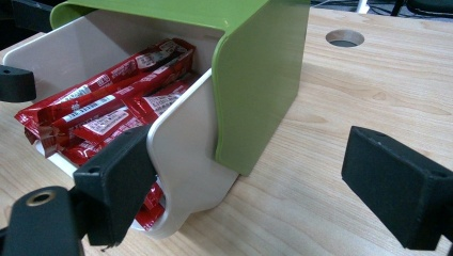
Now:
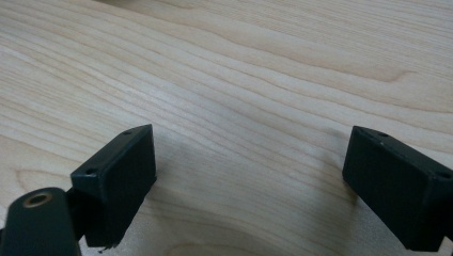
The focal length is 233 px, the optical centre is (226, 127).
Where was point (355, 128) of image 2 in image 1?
on the gripper
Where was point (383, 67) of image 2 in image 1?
out of view
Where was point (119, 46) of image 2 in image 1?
[224, 237]
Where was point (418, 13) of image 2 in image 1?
out of view
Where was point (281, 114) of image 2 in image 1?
out of view
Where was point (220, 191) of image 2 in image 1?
out of view
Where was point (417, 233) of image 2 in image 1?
on the gripper
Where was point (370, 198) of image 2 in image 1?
on the gripper
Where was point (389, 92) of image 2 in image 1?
out of view
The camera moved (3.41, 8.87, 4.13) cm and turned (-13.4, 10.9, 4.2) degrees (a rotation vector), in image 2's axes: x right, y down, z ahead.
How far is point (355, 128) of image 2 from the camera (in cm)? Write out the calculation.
Same point in image 1: it moves with the camera, so can't triangulate
Estimated depth ~ 8.4 cm
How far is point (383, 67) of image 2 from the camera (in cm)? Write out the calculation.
Same point in image 1: out of view, so can't triangulate
Estimated depth ~ 12.8 cm
